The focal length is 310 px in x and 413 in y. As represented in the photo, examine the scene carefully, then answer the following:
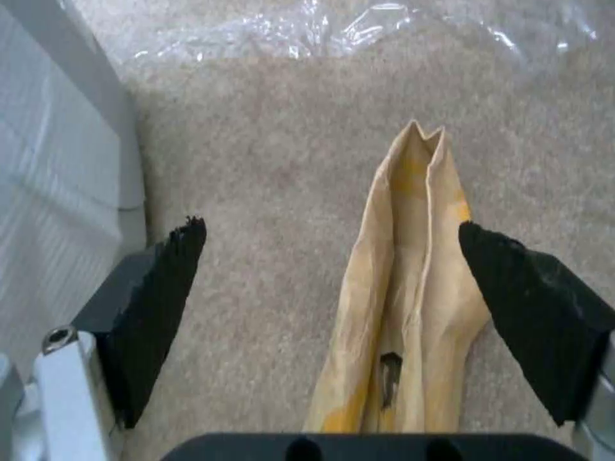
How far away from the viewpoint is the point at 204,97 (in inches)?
13.77

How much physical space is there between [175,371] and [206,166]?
0.149m

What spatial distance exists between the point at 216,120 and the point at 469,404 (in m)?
0.297

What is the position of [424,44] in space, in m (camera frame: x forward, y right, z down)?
(0.308, 0.114, -0.139)

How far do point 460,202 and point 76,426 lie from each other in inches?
8.16

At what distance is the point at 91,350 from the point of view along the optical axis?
66mm

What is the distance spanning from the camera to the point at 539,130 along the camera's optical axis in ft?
0.815

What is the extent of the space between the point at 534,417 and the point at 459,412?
42 mm

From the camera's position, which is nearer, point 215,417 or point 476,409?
point 476,409

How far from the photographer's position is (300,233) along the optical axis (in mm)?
267

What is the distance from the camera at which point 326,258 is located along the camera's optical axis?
0.254m

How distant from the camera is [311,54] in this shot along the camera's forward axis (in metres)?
0.333

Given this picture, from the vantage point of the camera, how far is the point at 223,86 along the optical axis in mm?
350

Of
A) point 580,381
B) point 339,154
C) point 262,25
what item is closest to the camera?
point 580,381

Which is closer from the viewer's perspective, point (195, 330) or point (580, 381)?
point (580, 381)

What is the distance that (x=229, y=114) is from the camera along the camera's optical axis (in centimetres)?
33.3

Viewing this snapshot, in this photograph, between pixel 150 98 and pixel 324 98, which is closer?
pixel 324 98

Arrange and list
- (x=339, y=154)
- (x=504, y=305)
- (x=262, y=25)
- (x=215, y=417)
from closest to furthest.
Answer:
(x=504, y=305), (x=215, y=417), (x=339, y=154), (x=262, y=25)

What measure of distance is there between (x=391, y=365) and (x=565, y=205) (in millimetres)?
157

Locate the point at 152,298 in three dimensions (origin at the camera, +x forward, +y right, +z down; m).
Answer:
(0.084, -0.042, 0.014)

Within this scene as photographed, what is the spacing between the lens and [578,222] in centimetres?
21.9

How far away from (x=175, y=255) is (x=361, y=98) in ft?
0.812

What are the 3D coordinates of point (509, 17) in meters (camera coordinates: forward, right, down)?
(0.291, 0.188, -0.151)
